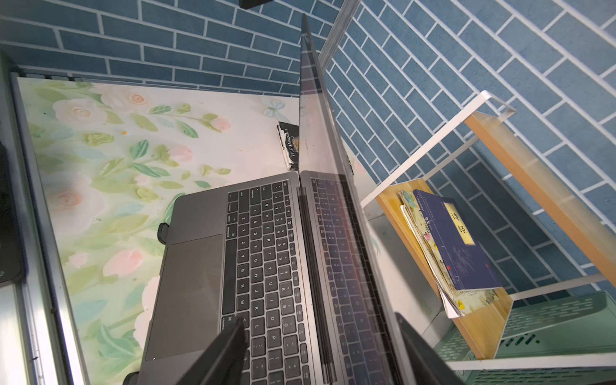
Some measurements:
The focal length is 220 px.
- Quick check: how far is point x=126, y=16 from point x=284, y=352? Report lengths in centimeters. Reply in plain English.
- Measured point to point, point x=126, y=16 and point x=284, y=352 are 62.8 centimeters apart.
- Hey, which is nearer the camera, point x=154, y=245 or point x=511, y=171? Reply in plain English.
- Measured from the camera, the closer of point x=154, y=245 and point x=511, y=171 is point x=511, y=171.
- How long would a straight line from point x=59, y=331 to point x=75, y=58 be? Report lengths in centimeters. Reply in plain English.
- Straight-line distance, point x=59, y=331 to point x=75, y=58: 48.2 centimeters.
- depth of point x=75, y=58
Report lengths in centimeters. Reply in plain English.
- Point x=75, y=58 appears at a camera distance of 43.3 centimeters.
